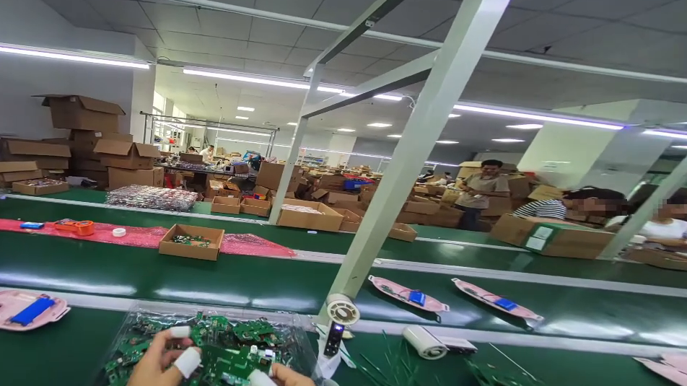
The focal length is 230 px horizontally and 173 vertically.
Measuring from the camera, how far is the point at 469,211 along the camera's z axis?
20.121 feet

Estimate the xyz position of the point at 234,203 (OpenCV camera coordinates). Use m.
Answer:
(-0.679, 0.090, 1.411)

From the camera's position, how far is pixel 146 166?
1937 mm

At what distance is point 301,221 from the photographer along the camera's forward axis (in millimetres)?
1281

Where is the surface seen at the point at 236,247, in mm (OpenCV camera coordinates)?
(-390, 294, 833)

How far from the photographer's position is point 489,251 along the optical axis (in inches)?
98.09

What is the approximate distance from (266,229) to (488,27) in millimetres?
1088

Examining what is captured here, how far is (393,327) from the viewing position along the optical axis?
0.721m

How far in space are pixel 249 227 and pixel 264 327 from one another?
771mm

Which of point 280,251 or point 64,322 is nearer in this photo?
point 64,322

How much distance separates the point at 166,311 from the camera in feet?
1.308

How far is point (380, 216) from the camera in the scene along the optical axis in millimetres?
532

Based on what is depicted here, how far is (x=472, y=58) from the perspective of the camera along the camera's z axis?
47.2 cm

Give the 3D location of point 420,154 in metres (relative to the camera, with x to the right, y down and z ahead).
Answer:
(0.119, -0.089, 0.509)

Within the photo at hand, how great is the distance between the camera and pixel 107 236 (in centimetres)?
58.9

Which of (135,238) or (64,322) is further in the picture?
(135,238)

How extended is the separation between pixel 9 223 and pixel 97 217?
37.2 cm

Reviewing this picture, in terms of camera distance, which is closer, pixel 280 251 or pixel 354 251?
pixel 354 251

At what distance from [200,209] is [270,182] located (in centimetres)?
189.2

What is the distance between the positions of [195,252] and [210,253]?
5.3cm

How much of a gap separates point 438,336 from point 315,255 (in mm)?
455
